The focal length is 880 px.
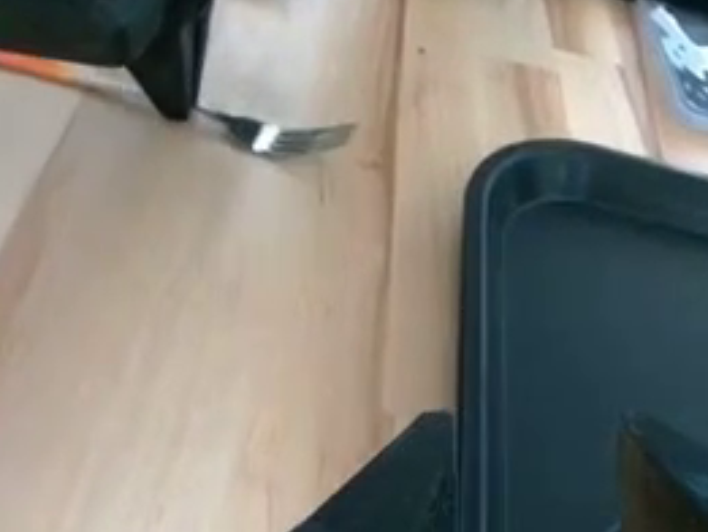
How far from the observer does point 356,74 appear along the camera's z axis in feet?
1.496

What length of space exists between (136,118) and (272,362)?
0.142 metres

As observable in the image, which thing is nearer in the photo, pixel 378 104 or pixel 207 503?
pixel 207 503

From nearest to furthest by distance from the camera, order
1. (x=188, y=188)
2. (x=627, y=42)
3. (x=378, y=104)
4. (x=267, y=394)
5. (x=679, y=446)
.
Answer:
(x=679, y=446) → (x=267, y=394) → (x=188, y=188) → (x=378, y=104) → (x=627, y=42)

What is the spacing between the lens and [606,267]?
38.4 centimetres

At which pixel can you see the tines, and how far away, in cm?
(280, 131), 40.8 cm

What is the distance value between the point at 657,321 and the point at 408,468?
30.6 cm

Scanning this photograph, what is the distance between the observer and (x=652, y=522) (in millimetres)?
84

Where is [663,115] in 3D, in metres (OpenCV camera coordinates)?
(0.180, -0.088, 0.496)

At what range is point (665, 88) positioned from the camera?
52.1 centimetres

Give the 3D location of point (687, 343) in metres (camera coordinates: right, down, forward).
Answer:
(0.142, 0.033, 0.360)

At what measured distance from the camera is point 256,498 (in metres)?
0.271

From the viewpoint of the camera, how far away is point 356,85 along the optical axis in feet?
1.475

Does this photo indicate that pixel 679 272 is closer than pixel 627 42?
Yes

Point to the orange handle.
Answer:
[9, 63]

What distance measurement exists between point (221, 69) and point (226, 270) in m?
0.135

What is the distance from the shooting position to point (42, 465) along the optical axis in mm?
266

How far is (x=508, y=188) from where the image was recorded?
39.1cm

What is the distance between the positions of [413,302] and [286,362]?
6.1 centimetres
